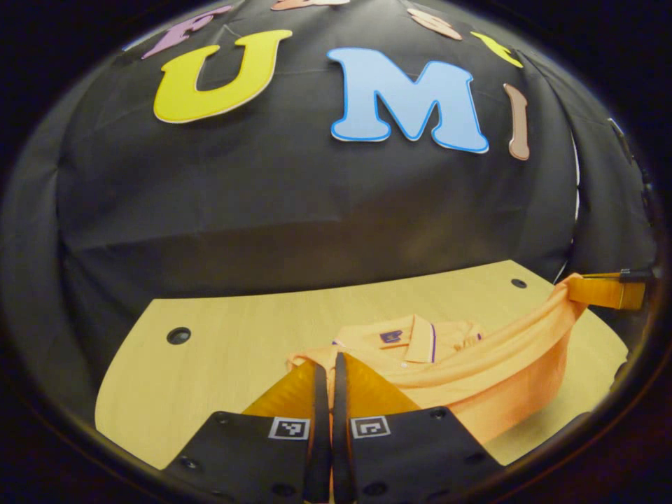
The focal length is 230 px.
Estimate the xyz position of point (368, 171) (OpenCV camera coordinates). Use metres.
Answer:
(0.069, -0.193, 0.439)

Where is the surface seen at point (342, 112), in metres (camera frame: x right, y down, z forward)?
(0.016, -0.324, 0.374)

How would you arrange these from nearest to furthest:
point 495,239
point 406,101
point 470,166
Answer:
point 406,101 < point 470,166 < point 495,239

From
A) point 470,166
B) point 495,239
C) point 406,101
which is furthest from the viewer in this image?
point 495,239

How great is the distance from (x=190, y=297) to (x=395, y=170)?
24.37 inches

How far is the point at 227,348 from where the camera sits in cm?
33.6

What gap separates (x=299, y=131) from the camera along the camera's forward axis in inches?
15.02

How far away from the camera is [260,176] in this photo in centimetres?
40.8

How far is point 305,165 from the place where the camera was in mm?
415

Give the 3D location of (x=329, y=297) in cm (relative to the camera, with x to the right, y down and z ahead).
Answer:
(-1.5, 11.9, 50.9)

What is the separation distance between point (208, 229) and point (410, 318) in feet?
1.565

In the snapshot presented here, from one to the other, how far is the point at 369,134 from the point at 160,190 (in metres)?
0.475

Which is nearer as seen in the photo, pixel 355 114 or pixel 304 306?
pixel 355 114

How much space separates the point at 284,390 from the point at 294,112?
1.587 ft

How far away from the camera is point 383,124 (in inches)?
15.41

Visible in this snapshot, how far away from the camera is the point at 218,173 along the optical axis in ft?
1.270

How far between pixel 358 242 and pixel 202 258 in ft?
1.214

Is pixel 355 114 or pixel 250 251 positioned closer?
pixel 355 114

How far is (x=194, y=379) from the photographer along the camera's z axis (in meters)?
0.254

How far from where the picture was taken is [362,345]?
13.66 inches

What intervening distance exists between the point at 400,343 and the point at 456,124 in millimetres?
555

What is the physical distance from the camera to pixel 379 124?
1.282ft

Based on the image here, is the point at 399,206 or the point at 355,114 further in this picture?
the point at 399,206
